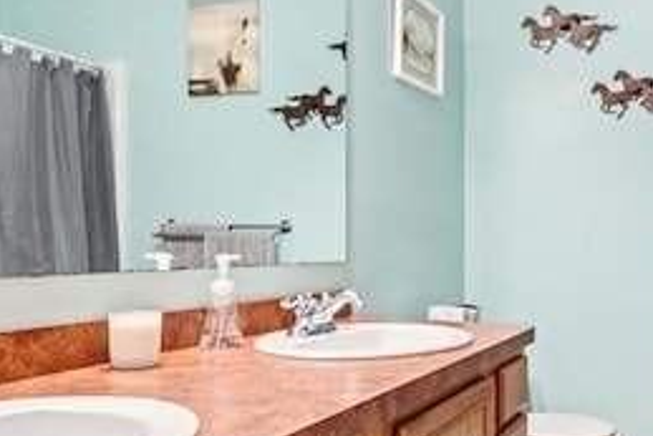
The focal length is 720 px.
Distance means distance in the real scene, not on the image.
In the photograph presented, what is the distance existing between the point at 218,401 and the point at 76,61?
66 centimetres

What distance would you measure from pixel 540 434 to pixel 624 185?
106cm

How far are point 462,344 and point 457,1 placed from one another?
1.85 meters

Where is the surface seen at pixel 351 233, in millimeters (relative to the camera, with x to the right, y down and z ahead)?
(84, 46, 2080)

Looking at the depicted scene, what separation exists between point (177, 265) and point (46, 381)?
40 cm

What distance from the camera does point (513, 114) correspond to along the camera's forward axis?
2.79 meters

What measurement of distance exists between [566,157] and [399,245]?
2.67 feet

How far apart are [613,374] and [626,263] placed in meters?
0.43

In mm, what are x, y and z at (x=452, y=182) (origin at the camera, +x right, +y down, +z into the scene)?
(497, -137, 2778)

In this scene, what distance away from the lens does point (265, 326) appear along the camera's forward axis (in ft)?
5.69

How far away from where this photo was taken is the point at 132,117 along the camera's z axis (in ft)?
4.72

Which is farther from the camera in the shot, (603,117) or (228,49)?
(603,117)

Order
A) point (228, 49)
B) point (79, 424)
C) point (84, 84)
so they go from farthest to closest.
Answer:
point (228, 49), point (84, 84), point (79, 424)

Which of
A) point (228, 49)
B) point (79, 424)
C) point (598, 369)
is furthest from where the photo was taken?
point (598, 369)

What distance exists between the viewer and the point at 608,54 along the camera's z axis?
2.61m

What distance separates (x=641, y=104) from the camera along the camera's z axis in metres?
2.53

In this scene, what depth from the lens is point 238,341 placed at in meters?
1.50

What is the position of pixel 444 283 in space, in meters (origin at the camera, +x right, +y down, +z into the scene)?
(0.45, 0.25, 2.69)

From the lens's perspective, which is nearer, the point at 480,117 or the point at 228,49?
the point at 228,49

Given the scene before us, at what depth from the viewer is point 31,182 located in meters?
1.27

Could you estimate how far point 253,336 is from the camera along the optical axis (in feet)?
5.51

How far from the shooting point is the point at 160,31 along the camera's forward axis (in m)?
1.49

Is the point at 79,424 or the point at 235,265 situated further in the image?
the point at 235,265
